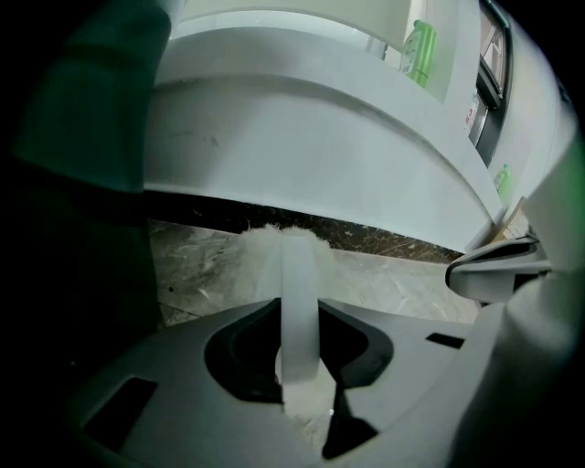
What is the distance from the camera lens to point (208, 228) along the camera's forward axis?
1.072 ft

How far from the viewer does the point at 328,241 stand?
1.173 feet

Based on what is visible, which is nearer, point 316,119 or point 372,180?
point 316,119

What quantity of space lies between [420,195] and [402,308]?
294 millimetres

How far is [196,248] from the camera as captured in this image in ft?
0.91

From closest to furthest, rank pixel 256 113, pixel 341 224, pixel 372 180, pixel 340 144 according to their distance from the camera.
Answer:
1. pixel 256 113
2. pixel 340 144
3. pixel 372 180
4. pixel 341 224

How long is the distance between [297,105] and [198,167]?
23.1 cm

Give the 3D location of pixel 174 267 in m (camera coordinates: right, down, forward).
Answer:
(-0.244, 0.073, 0.227)

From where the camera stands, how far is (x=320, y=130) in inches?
8.35

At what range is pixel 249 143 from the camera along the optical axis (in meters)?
0.23

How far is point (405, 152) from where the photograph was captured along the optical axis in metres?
0.22

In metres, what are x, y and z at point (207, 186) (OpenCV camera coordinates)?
(-0.192, -0.101, 0.271)

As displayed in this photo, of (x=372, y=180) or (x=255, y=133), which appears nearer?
(x=255, y=133)

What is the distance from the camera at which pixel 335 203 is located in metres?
0.30

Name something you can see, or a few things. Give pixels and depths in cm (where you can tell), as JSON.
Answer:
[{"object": "pale handle", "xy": [300, 306]}, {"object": "bathtub wall", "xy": [321, 137], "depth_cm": 22.0}]

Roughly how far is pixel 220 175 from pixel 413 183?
1.453ft

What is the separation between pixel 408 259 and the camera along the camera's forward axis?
0.42m

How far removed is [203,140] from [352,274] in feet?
1.47
